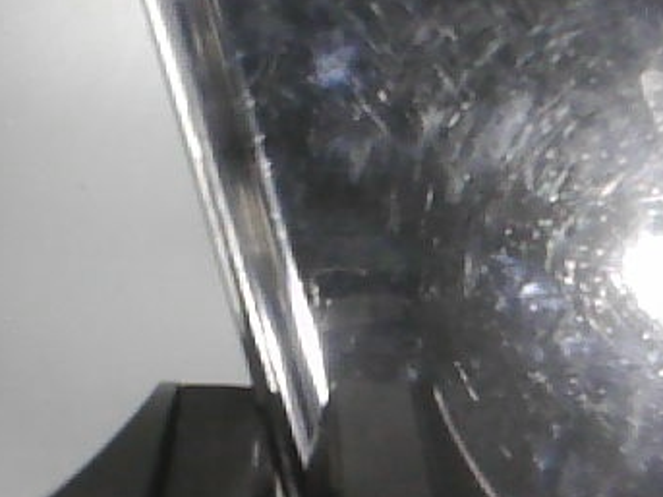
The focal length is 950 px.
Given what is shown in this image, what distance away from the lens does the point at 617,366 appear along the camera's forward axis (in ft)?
0.52

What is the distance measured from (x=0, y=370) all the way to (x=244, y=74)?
1046 millimetres

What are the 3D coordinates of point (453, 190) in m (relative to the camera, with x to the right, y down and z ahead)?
(0.019, -0.009, 0.153)

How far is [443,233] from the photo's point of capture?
6.04 inches

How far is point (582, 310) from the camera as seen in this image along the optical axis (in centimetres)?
15.8

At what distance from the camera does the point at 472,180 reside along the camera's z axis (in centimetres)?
15.3

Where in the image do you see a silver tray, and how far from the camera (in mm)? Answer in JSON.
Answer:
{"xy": [530, 209], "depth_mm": 155}

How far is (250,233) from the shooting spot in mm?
147

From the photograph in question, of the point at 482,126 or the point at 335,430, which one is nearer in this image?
the point at 335,430

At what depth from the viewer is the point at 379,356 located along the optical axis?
0.500ft

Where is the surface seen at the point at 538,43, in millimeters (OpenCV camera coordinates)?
(33, -33, 154)

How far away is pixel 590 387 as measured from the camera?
0.522ft

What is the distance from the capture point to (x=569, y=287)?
0.16 m

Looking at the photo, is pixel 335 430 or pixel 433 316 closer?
pixel 335 430

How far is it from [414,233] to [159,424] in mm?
63

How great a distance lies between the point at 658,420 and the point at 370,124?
0.07 m

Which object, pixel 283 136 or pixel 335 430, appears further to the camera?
pixel 283 136
